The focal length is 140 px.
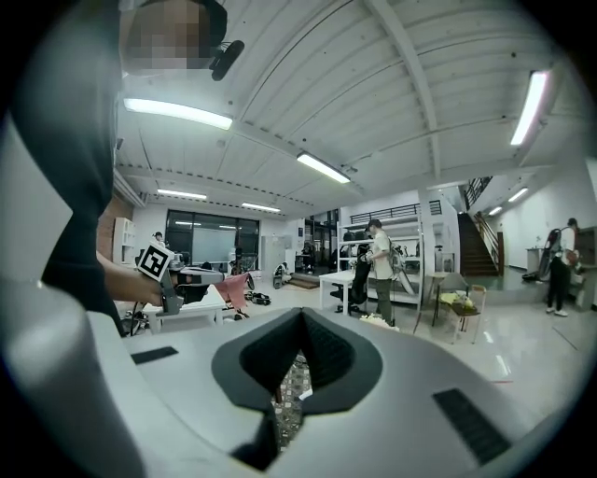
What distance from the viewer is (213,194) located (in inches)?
147.59

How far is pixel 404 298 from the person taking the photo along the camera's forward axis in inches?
95.76

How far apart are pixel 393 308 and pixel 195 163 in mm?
4879

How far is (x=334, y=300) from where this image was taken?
3.15 m

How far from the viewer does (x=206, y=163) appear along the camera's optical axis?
226.4 cm

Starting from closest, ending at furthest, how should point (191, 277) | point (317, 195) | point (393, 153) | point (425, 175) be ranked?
point (191, 277) < point (393, 153) < point (425, 175) < point (317, 195)

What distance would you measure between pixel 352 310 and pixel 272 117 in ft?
11.04

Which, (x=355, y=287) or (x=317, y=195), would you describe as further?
(x=317, y=195)

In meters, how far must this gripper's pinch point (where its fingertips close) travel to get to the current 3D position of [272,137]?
2.31

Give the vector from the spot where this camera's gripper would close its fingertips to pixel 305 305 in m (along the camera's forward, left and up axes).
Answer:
(2.830, -0.087, -1.407)

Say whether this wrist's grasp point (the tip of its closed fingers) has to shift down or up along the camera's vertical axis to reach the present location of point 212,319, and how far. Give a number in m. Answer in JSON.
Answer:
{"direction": "down", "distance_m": 0.629}

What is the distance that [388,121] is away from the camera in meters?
1.39

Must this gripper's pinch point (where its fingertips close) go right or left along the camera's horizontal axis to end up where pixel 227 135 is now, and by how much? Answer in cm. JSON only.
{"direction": "left", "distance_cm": 111.4}

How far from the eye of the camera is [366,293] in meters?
2.15

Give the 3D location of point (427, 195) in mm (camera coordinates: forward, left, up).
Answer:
(2408, -2766, 970)

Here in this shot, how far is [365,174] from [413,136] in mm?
1342

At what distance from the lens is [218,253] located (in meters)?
4.80

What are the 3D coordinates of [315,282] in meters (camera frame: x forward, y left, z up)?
(4.630, -0.469, -1.448)

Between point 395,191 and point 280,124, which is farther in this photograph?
point 395,191

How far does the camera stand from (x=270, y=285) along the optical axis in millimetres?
4787

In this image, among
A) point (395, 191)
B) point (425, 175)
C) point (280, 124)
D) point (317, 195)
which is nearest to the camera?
point (280, 124)

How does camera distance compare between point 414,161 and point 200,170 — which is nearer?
point 414,161

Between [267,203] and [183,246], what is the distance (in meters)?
3.34

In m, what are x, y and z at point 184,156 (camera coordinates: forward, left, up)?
(1.904, 2.155, 1.527)

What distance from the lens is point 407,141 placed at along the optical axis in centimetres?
147.7

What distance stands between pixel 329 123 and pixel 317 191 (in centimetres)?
229.5

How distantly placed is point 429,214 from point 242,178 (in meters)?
4.26
